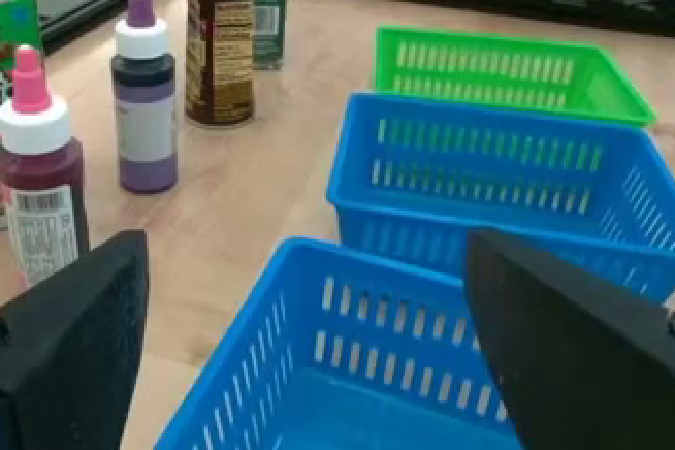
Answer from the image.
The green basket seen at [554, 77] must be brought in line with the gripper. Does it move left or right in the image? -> Left.
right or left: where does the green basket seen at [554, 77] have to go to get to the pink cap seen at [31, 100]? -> Left.
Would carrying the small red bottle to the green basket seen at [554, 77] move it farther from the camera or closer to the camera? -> Farther.
